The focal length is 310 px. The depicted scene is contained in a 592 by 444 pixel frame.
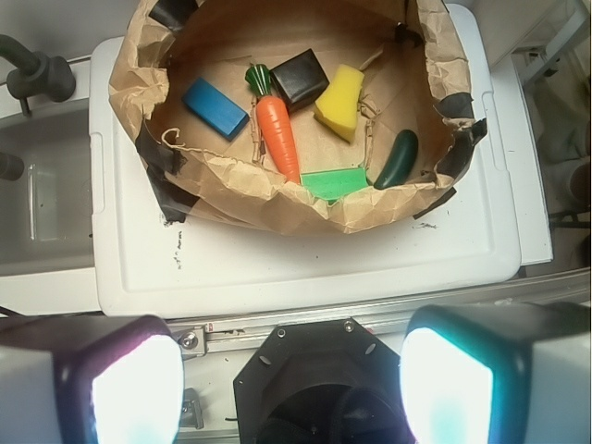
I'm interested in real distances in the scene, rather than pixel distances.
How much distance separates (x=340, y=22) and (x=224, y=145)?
17.7 centimetres

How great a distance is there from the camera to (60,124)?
338 millimetres

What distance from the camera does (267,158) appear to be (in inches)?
11.93

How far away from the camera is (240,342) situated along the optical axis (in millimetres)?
296

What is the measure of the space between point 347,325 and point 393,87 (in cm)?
24.1

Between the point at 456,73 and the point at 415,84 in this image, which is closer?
the point at 456,73

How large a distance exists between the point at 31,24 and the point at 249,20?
9.02 inches

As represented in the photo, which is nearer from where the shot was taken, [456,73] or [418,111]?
[456,73]

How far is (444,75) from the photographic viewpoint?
202 mm

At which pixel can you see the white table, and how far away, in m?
(305, 260), 0.298 m

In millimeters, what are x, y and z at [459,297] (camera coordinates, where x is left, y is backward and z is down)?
(-177, -296, 71)

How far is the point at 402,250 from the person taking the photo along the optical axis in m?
0.30

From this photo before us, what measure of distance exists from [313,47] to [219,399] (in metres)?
0.37

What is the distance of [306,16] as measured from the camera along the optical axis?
301mm

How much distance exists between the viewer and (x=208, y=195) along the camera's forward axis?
0.20 metres

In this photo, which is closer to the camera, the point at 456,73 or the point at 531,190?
the point at 456,73

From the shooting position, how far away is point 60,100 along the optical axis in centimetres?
33.3

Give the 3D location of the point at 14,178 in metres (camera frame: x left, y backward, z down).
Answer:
(0.320, -0.340, -0.057)
